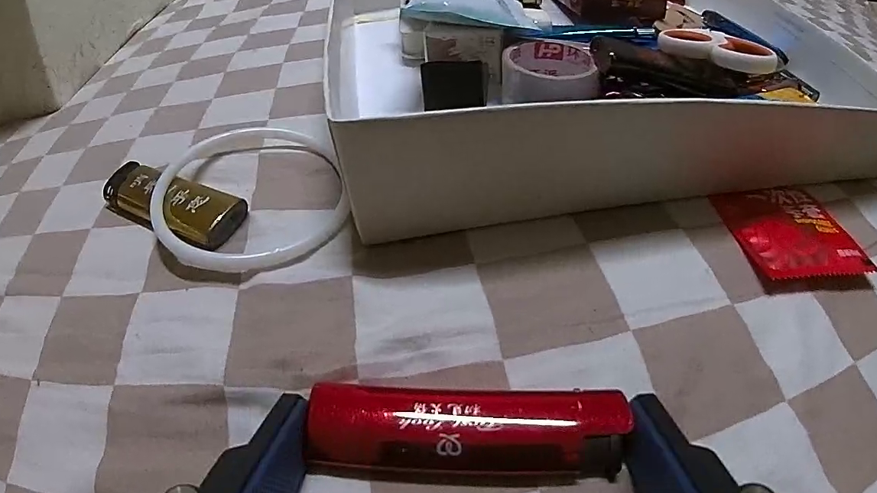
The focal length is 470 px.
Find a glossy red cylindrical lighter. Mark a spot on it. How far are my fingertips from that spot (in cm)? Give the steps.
Where the fingertips would meet: pixel (463, 401), depth ≈ 13.1 cm
Glossy red cylindrical lighter: pixel (464, 427), depth ≈ 10.2 cm
Ahead = object depth - fingertip depth = 10.2 - 13.1 = -2.9 cm
Right of the fingertips ≈ 0.0 cm
Down from the fingertips ≈ -0.1 cm
Distance = √(ahead² + right² + down²) = √((-2.9)² + 0.0² + (-0.1)²) = 2.9 cm
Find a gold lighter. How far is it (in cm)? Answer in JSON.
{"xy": [178, 205], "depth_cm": 15.3}
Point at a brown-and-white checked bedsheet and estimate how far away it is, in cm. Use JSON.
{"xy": [469, 305], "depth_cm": 13.8}
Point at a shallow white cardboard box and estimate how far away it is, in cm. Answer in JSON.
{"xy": [622, 158], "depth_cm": 14.6}
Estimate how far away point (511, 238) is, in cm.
15.7
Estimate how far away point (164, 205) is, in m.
0.154
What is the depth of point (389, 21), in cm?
29.8
